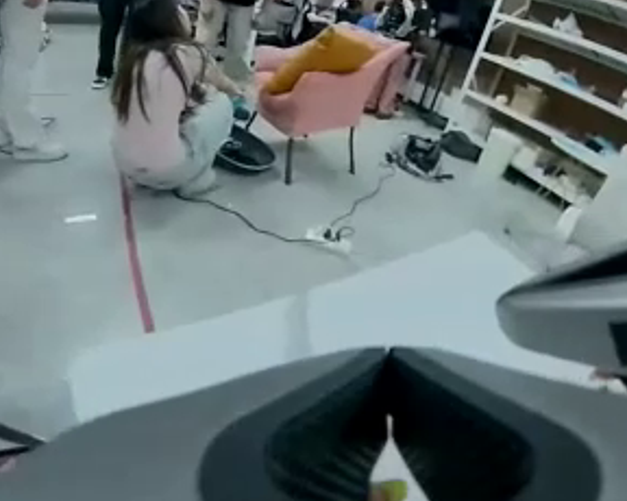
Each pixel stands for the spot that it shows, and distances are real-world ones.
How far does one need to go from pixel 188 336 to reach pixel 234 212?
3.363 ft

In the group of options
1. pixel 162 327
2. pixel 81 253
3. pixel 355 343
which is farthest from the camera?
pixel 81 253

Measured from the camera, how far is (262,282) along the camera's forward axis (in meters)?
1.197

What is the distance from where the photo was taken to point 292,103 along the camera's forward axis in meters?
1.523

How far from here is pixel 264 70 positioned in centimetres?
170.6

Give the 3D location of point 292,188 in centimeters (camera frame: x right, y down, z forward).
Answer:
(-11.3, -32.1, 171.6)

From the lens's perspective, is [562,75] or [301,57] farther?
[562,75]

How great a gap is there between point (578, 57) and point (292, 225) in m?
3.196

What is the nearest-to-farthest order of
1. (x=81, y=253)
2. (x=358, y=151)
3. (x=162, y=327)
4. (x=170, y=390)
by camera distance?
1. (x=170, y=390)
2. (x=162, y=327)
3. (x=81, y=253)
4. (x=358, y=151)

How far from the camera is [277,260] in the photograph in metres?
1.300

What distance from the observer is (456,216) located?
1.872 metres

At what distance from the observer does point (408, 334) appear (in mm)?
580

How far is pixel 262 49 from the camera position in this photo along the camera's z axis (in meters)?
1.687

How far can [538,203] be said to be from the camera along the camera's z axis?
2.370 meters

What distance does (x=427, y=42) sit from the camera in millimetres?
3526

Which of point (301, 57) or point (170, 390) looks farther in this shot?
point (301, 57)

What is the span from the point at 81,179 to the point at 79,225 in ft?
1.101

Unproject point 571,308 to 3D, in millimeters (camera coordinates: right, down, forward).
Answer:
(97, 27, 104)

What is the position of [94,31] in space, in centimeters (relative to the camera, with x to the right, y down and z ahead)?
(-303.3, -266.3, 347.8)

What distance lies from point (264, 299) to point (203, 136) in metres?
0.701

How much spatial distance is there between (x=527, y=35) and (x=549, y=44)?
0.273 metres

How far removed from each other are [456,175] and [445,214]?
75.3cm
